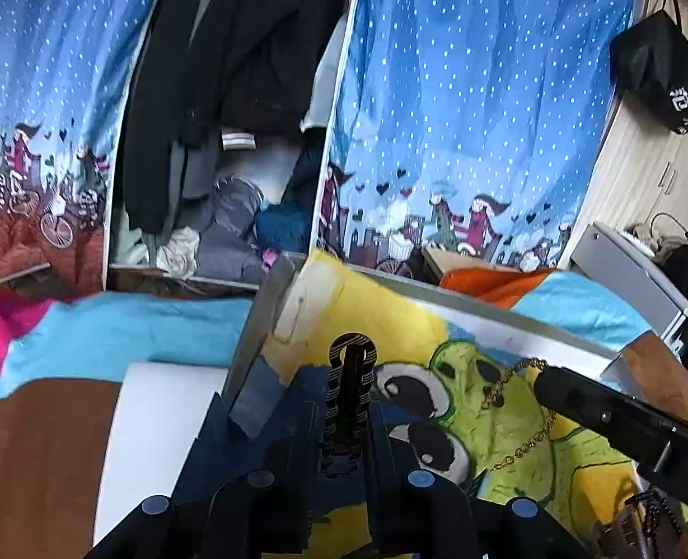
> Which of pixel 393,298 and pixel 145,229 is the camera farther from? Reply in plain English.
It's pixel 145,229.
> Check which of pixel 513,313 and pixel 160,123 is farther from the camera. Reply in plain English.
It's pixel 160,123.
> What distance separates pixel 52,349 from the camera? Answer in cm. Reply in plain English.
Maybe 17.0cm.
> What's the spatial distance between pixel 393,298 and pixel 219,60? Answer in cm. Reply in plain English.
Around 55.7cm, point to point.
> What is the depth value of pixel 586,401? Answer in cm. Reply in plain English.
I'd say 10.9cm.
